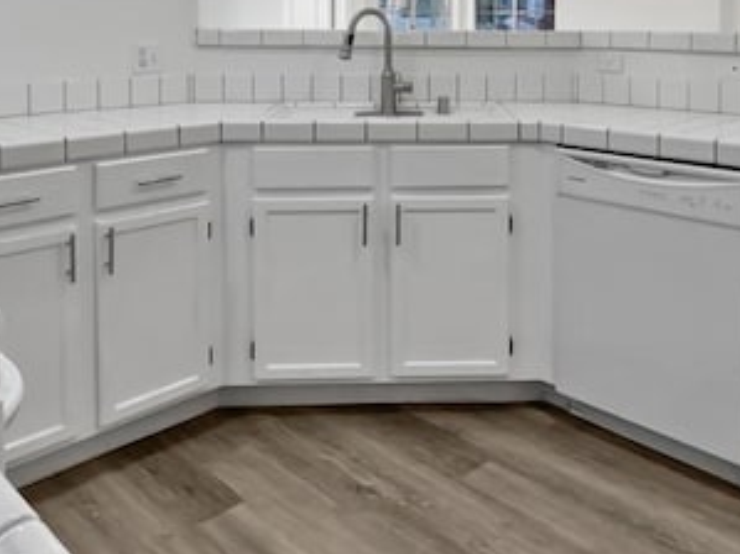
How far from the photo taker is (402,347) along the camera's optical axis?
3.05m

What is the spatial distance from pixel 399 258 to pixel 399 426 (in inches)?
20.6

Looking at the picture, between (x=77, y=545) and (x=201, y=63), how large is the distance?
6.31 feet

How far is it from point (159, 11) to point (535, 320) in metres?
1.80

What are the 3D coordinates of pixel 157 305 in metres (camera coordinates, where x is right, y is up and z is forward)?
(-0.62, -0.08, 2.86)

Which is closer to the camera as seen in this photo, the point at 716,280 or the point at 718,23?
the point at 716,280

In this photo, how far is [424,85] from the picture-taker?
3.60m

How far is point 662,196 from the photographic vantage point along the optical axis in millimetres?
2501

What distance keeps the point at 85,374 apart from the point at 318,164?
895 millimetres

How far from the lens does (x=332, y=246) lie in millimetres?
2989

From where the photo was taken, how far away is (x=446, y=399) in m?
3.18

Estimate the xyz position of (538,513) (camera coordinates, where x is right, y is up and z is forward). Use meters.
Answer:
(0.43, -0.60, 2.45)

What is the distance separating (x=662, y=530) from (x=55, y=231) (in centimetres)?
173

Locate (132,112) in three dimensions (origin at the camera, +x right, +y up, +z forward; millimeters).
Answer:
(-814, 574, 3334)

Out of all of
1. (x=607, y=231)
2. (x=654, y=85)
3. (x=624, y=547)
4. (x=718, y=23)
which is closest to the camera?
(x=624, y=547)

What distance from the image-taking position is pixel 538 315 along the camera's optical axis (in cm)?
299

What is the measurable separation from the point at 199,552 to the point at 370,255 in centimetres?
105

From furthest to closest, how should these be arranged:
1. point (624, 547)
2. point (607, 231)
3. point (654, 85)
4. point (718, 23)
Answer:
point (718, 23) > point (654, 85) > point (607, 231) > point (624, 547)

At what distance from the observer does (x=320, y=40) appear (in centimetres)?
358

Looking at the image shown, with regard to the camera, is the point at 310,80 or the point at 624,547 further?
the point at 310,80

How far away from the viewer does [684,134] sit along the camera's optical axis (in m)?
2.48

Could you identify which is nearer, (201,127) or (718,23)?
(201,127)

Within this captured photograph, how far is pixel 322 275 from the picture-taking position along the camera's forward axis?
9.88ft
